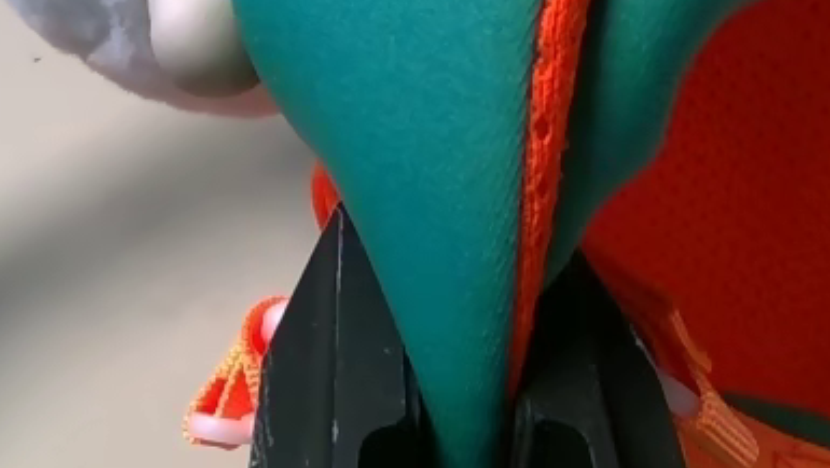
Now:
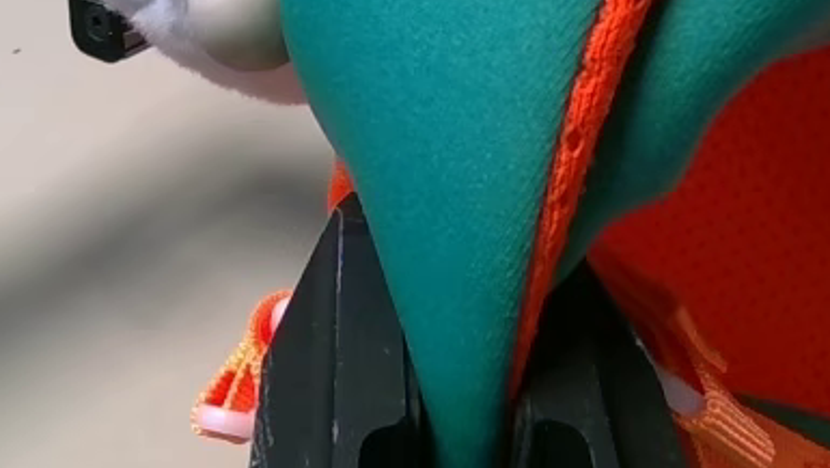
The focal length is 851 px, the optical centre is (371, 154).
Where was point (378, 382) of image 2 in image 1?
on the gripper
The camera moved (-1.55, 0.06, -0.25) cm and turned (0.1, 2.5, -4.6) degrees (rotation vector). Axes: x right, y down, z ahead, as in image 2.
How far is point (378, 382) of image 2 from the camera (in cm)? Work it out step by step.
Match in image 1: it moves with the camera, so can't triangulate
Depth by eye ≈ 8.0 cm
